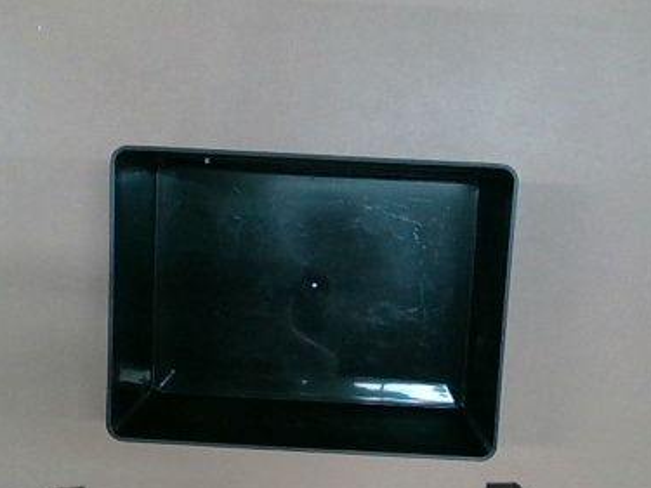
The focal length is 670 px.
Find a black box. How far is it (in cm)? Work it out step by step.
Position in the image: (131, 301)
Endpoints: (110, 292), (505, 313)
Size in the image = √((505 - 110)² + (313 - 292)²) = 396 px
True size ≈ 32.7 cm
Depth = focal length · true size / size in the image = 670 · 32.7 / 396 = 55.3 cm
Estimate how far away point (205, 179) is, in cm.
63.2
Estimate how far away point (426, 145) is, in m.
0.625
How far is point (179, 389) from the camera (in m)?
0.653
